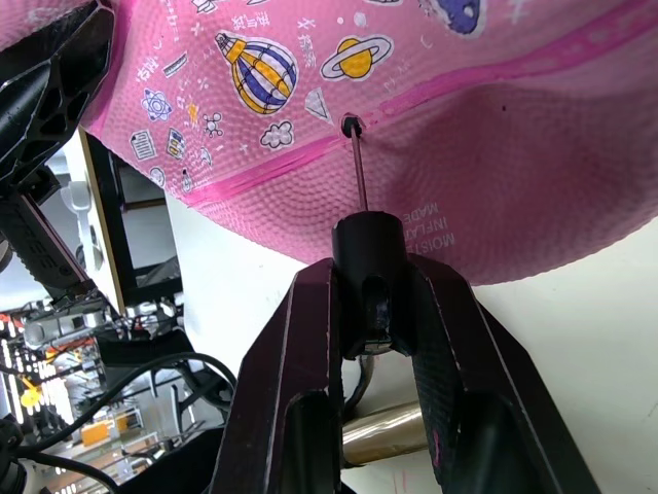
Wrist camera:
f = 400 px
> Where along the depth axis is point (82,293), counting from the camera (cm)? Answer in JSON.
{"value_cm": 15.1}
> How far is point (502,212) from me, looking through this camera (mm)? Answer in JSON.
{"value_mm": 94}
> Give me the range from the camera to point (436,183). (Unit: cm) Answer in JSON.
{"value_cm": 10.1}
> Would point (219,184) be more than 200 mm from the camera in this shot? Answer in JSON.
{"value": false}
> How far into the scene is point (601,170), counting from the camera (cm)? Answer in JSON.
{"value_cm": 7.5}
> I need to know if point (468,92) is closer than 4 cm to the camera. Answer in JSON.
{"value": false}
